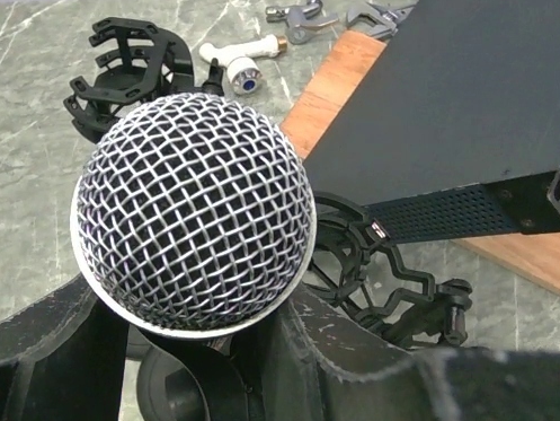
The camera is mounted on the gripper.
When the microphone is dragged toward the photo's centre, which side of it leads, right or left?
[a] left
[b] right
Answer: b
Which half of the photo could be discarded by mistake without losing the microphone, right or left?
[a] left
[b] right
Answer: b
